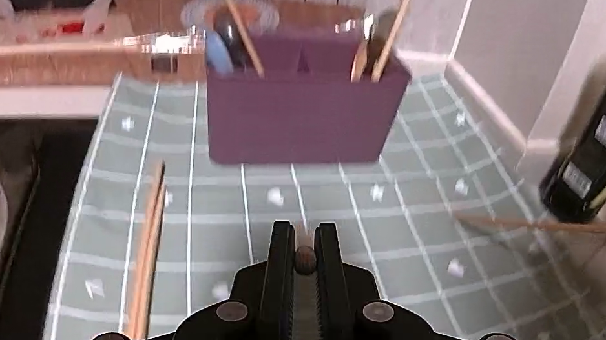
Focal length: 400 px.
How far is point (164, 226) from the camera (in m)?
0.312
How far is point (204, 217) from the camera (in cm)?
32.9
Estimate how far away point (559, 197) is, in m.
0.372
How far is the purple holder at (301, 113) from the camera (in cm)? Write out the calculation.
Real size ≈ 17.9 cm
Edges: (207, 99), (400, 99)
Size in the image = 400 - 207 = 193 px
Distance from the camera = focal length · real size / size in the image = 400 · 17.9 / 193 = 37.1 cm
